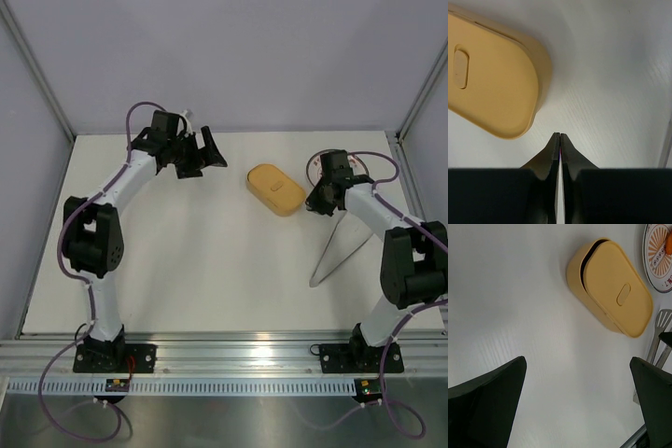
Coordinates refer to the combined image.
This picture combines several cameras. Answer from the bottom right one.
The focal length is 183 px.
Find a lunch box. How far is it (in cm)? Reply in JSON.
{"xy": [611, 294], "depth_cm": 31.0}
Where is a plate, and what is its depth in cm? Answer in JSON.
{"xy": [660, 266], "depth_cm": 46.1}
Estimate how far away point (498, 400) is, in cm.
9.7
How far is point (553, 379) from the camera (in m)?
0.33
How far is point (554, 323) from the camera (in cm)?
30.6
